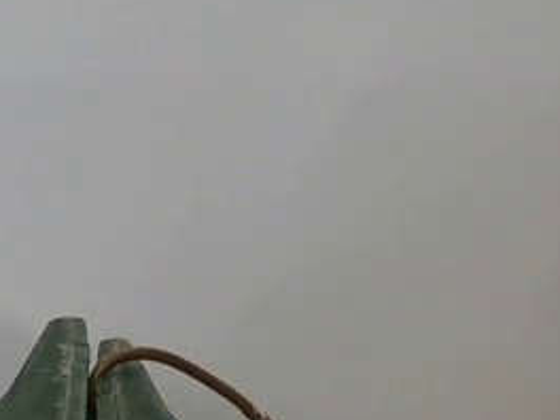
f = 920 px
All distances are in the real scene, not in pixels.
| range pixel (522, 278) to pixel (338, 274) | 14.7 cm |
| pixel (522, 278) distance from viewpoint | 76.8 cm |
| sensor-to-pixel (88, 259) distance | 69.1 cm |
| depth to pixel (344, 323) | 74.6 cm |
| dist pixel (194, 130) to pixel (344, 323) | 19.7 cm |
